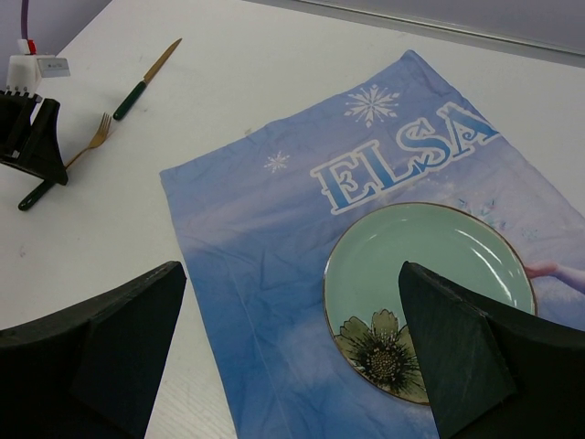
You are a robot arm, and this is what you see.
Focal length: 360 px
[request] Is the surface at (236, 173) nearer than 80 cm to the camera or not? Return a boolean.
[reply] True
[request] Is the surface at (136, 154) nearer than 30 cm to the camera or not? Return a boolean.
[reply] False
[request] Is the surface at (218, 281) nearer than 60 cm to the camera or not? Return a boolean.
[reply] True
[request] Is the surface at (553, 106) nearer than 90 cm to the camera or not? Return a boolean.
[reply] True
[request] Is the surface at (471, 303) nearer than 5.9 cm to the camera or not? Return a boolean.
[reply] False
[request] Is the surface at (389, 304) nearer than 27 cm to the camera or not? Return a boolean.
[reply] False
